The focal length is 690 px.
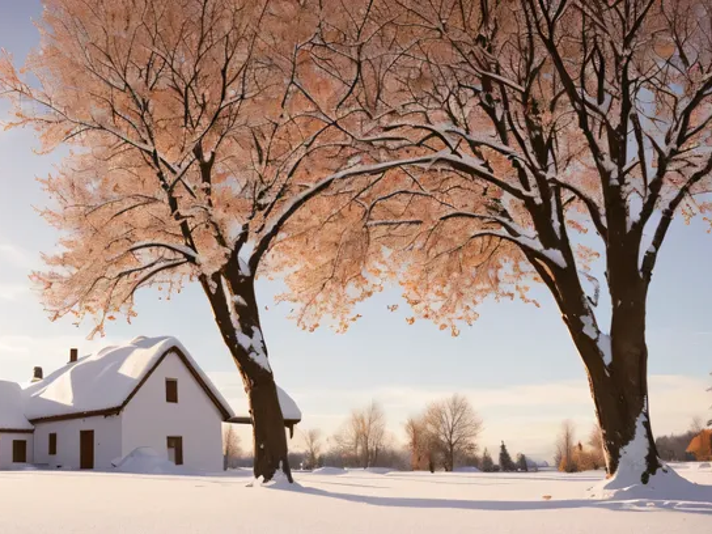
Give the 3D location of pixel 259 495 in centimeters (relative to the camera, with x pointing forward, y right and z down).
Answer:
(1135, -160, 379)

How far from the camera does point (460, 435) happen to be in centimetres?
6458

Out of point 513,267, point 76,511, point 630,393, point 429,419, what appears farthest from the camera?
point 429,419

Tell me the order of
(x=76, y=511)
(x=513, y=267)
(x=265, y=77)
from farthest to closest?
(x=513, y=267) → (x=265, y=77) → (x=76, y=511)

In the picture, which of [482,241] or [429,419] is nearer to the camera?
[482,241]

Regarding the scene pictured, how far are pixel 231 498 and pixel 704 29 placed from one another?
11371 millimetres

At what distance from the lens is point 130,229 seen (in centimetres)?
1448

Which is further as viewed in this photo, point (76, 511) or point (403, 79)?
point (403, 79)

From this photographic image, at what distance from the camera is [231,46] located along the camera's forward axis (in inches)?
523

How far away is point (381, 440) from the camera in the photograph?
78.0m

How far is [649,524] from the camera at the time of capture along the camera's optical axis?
319 inches

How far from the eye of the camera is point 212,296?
1394 centimetres

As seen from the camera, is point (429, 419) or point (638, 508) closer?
point (638, 508)

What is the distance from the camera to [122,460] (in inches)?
1179

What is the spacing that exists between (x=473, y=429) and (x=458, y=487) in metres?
50.3

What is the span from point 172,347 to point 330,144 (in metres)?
24.1

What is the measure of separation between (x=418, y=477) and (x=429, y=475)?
2.29 m

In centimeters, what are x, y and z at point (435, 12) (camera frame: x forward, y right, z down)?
(1190, 137, -441)

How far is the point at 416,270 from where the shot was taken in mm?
15911

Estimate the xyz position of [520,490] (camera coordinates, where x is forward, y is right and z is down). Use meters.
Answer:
(14.81, 3.53, 4.80)

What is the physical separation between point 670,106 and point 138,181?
36.4 ft

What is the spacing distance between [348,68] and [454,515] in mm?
8102

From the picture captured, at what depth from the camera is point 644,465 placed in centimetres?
1128
